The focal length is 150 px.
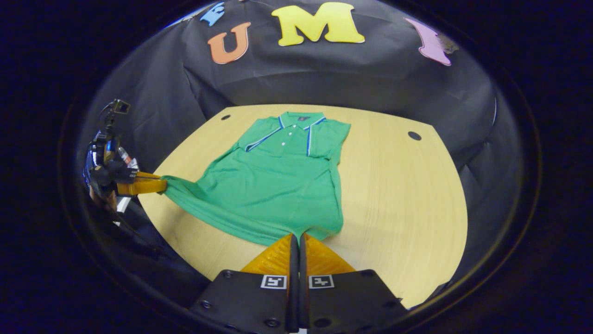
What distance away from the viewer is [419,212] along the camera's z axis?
22.1 centimetres

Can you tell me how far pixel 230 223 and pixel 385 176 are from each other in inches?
13.95

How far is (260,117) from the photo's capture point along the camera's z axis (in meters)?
0.59

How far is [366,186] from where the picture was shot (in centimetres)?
29.4

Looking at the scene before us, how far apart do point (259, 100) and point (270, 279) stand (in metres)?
0.81

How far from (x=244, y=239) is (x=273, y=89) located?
0.69 m

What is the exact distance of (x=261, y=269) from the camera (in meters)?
0.08

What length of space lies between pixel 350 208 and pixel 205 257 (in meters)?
0.33

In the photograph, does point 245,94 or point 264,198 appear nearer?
point 264,198

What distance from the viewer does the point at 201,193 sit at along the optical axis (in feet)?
1.07

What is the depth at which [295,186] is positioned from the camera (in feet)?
1.06

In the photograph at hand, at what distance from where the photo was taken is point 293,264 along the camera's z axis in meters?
0.09

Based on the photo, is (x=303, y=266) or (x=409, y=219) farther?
(x=409, y=219)

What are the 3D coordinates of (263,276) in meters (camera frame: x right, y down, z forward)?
(-0.019, 0.068, 0.063)

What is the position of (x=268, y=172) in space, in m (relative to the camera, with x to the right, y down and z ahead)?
(-0.072, 0.003, 0.363)

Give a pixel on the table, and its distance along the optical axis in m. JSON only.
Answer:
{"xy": [398, 195], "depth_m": 0.261}

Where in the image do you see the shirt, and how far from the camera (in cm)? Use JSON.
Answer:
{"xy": [278, 181], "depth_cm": 34.0}

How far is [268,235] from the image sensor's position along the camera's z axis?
236 mm

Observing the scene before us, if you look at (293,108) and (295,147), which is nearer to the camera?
(295,147)
